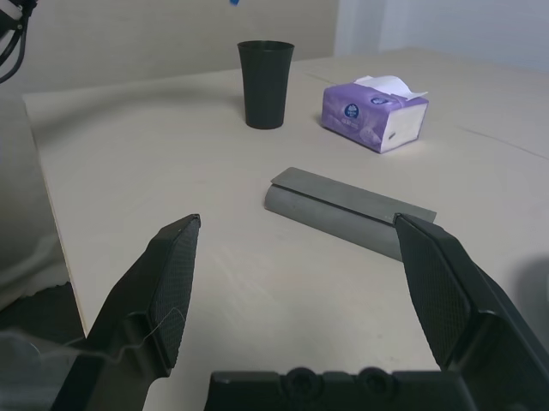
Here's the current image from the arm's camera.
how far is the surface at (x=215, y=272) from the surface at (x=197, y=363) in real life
The distance separating the surface at (x=197, y=363) and the surface at (x=215, y=272) is roughly 8.1 cm.

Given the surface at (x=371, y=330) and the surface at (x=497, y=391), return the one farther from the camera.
As for the surface at (x=371, y=330) and the surface at (x=497, y=391), the farther away is the surface at (x=371, y=330).

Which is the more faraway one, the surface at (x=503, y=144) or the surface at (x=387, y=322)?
Between the surface at (x=503, y=144) and the surface at (x=387, y=322), the more distant from the lens is the surface at (x=503, y=144).

